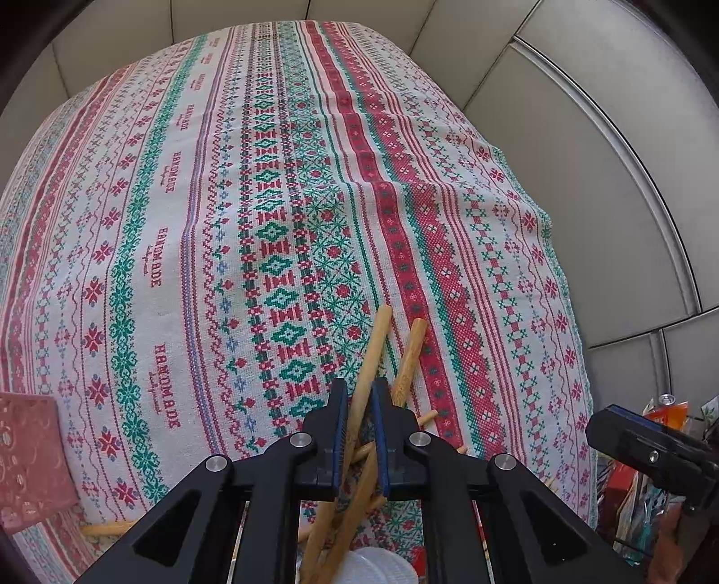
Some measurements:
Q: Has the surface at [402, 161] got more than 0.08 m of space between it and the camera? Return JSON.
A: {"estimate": true}
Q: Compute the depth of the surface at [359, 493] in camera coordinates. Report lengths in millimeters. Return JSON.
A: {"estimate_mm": 111}
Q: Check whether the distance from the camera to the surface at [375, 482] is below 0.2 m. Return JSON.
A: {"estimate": true}
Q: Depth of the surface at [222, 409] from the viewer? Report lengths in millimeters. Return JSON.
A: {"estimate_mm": 112}
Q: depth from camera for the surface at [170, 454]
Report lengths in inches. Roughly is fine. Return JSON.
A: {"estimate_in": 4}
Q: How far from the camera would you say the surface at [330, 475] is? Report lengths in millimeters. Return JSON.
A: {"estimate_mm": 69}
